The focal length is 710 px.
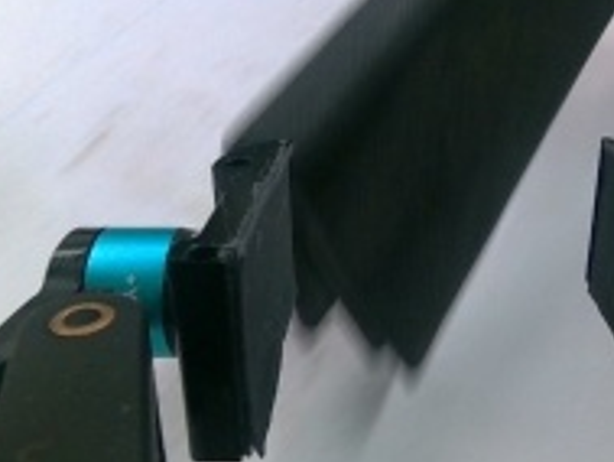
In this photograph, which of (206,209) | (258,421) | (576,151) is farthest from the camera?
(576,151)

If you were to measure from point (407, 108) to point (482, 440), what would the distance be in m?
0.113

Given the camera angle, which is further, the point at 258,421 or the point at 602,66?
the point at 602,66

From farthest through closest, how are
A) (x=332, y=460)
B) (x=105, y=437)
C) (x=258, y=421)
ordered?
(x=332, y=460), (x=258, y=421), (x=105, y=437)

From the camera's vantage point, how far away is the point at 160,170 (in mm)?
288

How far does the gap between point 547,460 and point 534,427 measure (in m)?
0.011

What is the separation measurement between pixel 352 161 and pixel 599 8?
133mm

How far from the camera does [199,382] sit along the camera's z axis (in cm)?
8.1

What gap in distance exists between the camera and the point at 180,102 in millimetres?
321

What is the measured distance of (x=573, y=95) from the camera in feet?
1.187

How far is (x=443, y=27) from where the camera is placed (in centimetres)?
15.9

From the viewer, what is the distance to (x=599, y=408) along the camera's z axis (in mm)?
226

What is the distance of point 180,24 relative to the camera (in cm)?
37.0

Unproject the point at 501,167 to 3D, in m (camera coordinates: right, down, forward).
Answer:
(0.056, -0.018, 0.197)

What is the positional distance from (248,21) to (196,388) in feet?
1.070

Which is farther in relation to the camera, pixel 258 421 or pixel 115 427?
pixel 258 421

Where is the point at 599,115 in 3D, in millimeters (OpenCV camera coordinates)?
(153, -60, 352)

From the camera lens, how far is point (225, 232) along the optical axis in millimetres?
80

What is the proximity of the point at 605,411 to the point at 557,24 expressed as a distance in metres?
0.125

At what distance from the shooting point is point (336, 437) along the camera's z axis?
21.2cm

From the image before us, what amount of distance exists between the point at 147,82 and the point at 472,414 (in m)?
0.207

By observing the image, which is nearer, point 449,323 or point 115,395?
point 115,395

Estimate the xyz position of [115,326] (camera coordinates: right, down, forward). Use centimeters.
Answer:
(-1.7, 0.9, 6.8)
